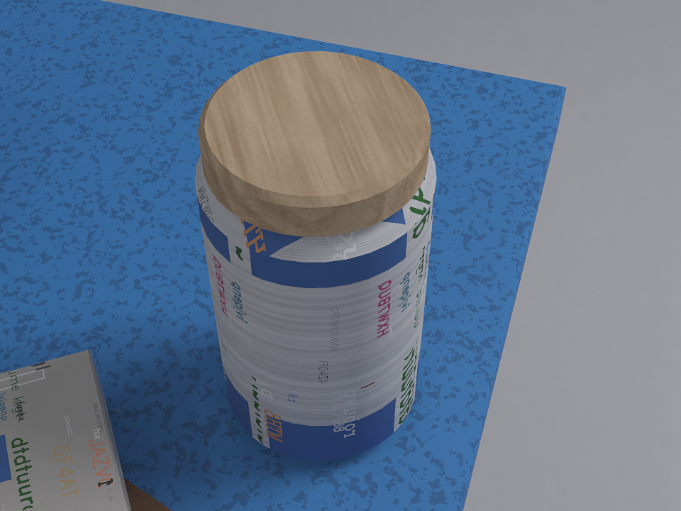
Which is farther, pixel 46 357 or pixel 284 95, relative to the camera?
pixel 46 357

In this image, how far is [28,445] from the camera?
0.325m

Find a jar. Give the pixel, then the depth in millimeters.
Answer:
(317, 248), 272 millimeters

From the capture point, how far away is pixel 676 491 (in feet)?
3.326

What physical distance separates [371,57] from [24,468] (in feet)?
0.893

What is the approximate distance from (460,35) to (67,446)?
1270 millimetres

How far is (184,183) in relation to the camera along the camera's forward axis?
44.7 cm

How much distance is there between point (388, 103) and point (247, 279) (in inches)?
2.46

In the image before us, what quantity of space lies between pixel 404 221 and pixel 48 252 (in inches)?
7.75

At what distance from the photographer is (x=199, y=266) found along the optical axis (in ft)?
1.361

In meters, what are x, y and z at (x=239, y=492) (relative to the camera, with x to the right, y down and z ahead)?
(-0.034, 0.081, 0.348)

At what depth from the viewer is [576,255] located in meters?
1.221

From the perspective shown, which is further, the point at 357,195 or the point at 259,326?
the point at 259,326

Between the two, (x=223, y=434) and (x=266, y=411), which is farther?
(x=223, y=434)

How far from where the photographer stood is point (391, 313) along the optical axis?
11.85 inches

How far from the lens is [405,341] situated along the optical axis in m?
0.320

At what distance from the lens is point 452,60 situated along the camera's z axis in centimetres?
146.7

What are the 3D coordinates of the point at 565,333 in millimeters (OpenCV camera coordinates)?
(251, 87, 1143)
